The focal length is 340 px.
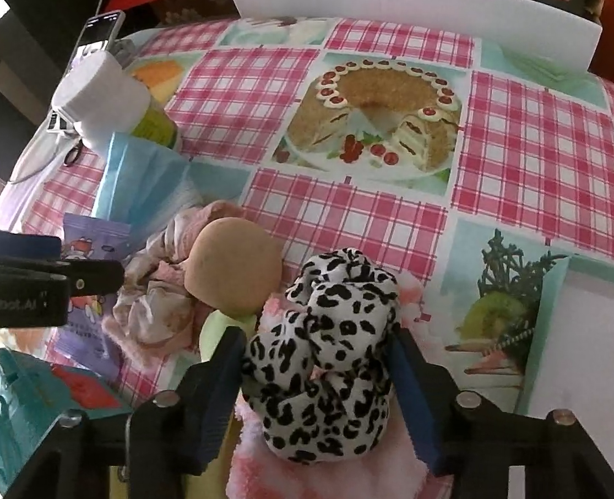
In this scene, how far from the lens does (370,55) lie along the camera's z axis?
0.232m

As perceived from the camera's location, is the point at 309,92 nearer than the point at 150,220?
No

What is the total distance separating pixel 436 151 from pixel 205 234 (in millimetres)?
142

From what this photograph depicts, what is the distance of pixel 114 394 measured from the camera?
173 millimetres

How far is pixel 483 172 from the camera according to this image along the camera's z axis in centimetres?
17.7

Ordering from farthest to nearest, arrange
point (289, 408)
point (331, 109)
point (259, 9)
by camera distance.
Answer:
point (259, 9)
point (331, 109)
point (289, 408)

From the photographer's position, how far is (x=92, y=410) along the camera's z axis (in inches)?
5.29

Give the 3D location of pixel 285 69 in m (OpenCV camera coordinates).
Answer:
(-0.018, -0.145, 0.246)

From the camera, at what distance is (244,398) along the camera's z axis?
10.1cm

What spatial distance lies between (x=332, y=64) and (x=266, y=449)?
0.255m

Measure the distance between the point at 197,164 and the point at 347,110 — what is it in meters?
0.113

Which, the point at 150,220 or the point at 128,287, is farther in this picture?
the point at 150,220

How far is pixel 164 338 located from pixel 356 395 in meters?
0.114

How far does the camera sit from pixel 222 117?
9.67 inches

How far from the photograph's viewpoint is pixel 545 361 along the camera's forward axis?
129 millimetres

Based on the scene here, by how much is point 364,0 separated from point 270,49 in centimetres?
11.3

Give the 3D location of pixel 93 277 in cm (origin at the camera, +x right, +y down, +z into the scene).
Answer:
(-10.7, 1.4, 14.6)

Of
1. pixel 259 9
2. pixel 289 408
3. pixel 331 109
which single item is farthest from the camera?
pixel 259 9

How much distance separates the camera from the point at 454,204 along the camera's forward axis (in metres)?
0.174

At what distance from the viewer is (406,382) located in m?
0.087

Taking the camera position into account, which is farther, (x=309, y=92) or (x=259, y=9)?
(x=259, y=9)

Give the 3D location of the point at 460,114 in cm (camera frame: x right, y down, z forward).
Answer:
(10.2, -9.0, 19.6)

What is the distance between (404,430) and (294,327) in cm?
6.2
